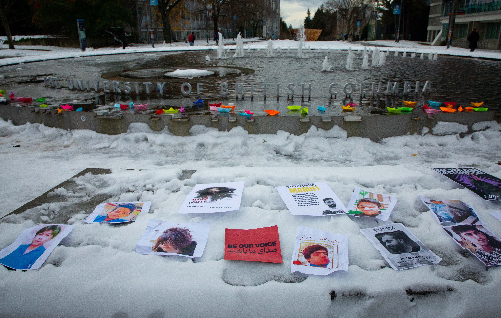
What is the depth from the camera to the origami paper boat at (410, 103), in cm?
544.5
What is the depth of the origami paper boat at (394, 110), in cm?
505.5
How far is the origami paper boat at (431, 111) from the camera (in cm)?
479.7
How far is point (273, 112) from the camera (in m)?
4.93
